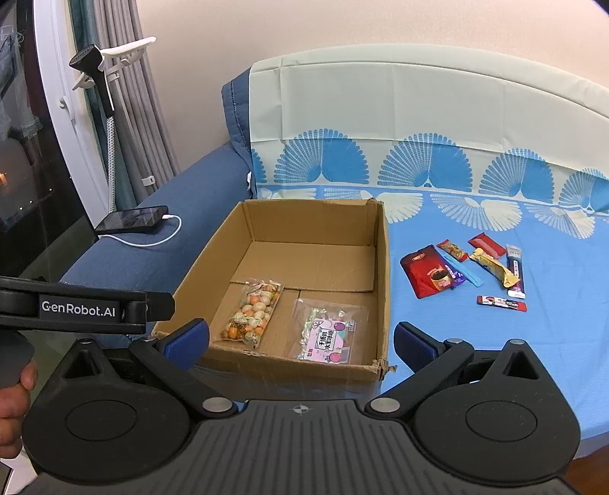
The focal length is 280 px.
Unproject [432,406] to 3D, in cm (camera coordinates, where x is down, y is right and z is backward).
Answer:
(3.4, 3.0, -5.3)

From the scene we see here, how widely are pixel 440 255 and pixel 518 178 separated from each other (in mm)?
424

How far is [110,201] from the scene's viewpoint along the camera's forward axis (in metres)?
0.760

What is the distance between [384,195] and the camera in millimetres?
741

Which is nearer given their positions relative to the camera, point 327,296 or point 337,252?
point 327,296

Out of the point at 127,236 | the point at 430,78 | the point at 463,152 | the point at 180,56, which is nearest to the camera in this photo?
the point at 127,236

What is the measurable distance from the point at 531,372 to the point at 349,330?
34.4 cm

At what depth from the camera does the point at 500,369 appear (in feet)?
0.204

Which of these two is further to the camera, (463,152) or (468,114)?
(463,152)

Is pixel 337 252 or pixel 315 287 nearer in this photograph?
pixel 315 287

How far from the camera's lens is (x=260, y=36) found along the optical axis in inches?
28.88

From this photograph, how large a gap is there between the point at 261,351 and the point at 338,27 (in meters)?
0.898

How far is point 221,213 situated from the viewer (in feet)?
2.121

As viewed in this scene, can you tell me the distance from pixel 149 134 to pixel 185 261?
2.439ft

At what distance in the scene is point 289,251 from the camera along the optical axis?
57.5 cm

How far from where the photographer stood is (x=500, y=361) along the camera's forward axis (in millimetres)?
66

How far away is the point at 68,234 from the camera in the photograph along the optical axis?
104.5cm

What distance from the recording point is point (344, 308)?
43.4 cm

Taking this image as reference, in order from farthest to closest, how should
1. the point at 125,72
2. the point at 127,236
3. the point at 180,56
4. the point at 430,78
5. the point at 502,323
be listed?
the point at 180,56 > the point at 125,72 > the point at 430,78 > the point at 127,236 > the point at 502,323

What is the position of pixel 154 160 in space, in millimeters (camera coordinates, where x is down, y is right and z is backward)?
(-376, -587, -982)

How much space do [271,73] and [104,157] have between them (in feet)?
2.211

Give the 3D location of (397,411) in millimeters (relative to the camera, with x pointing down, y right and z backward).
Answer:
(35, 21, -55)

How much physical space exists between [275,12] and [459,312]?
983 mm
